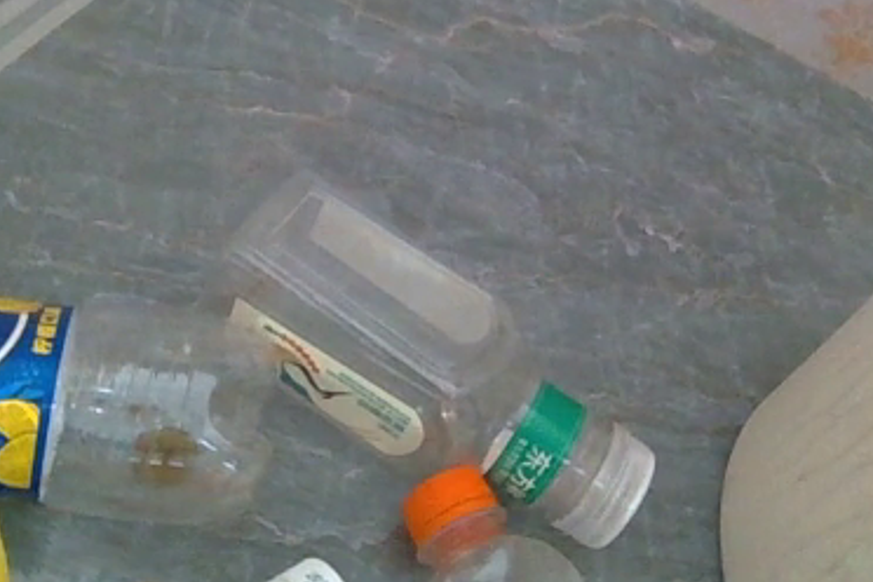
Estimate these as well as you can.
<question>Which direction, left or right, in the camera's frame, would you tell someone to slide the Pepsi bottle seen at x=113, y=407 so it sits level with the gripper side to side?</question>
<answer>right</answer>
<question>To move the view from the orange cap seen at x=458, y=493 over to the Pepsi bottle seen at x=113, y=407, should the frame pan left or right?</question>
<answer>left</answer>
